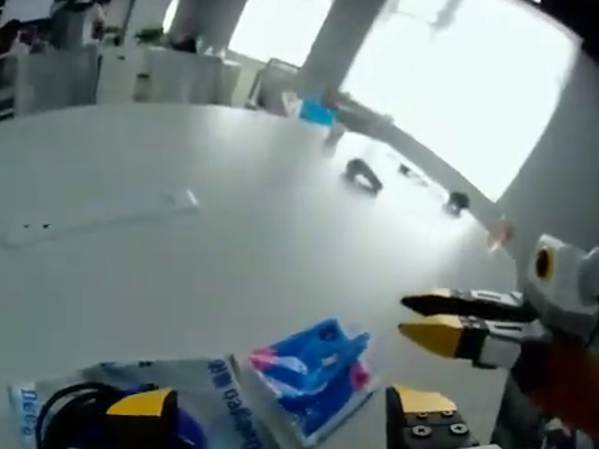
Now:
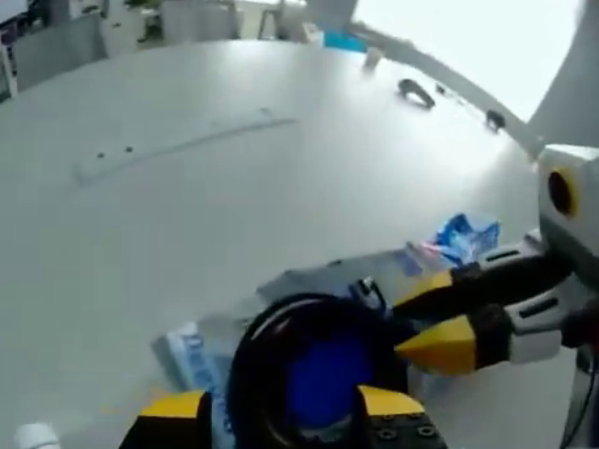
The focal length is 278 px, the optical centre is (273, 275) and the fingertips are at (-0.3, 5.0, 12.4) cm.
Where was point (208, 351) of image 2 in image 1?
[38, 403]
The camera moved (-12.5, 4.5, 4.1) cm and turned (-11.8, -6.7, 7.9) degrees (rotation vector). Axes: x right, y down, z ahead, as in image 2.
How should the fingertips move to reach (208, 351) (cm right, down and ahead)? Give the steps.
In image 1: (38, 403)
Lens distortion: too large to triangulate
Depth ≈ 14.7 cm
Right of the camera ≈ -3.6 cm
Down from the camera ≈ 4.2 cm
From the fingertips = (right, down, depth) - fingertips = (-3.6, 4.2, 14.7) - (-0.3, 5.0, 12.4) = (-3.3, -0.8, 2.3) cm
Would closing now pinch that exact spot? no
